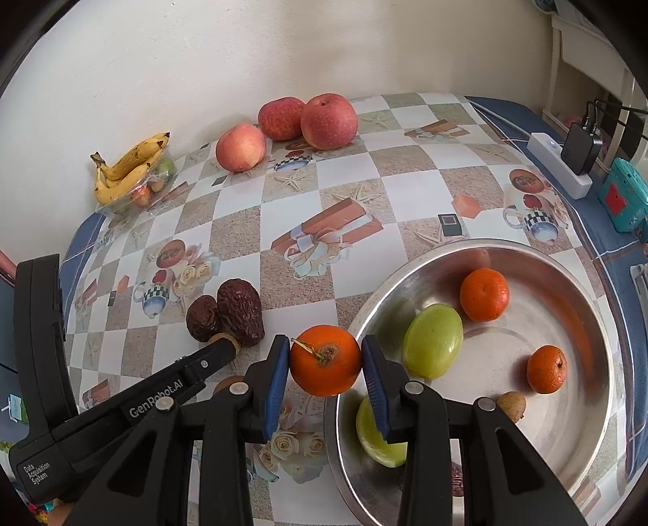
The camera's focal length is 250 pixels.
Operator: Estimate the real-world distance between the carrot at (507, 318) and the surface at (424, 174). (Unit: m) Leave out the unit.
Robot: Not in view
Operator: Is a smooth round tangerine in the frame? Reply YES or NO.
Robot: YES
